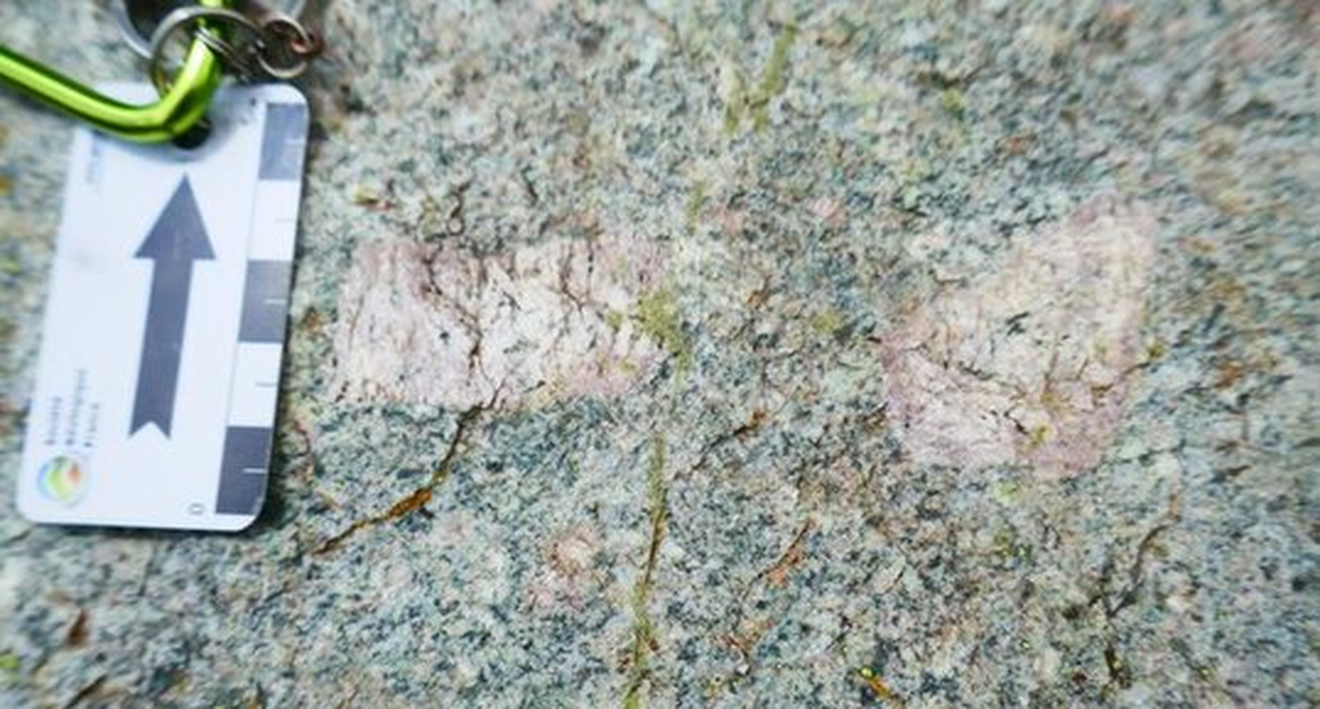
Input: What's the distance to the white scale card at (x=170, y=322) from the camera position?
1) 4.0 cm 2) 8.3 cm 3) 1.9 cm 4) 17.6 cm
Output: 4
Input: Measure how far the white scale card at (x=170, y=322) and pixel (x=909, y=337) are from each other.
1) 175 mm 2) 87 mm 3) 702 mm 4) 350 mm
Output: 2
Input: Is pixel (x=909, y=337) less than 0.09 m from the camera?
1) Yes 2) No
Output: 2
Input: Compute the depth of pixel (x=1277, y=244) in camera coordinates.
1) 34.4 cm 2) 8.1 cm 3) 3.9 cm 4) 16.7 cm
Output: 4
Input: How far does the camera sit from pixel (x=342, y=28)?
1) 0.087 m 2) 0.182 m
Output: 2
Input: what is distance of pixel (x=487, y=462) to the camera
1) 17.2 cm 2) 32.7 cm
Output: 1
